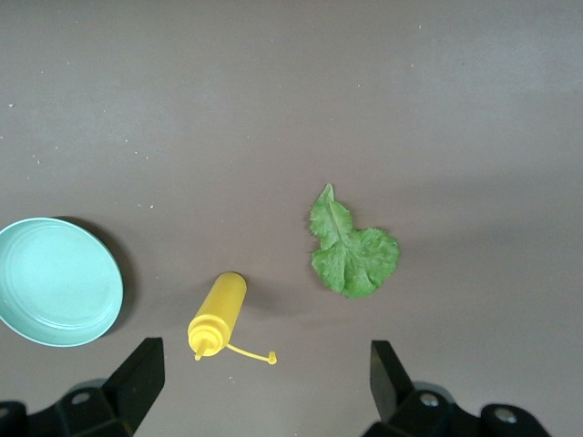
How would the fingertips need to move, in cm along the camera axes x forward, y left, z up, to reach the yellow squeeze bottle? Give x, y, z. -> (21.6, 7.8, -5.6)
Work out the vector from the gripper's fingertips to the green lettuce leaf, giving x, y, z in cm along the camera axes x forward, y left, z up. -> (34.1, -9.5, 0.0)
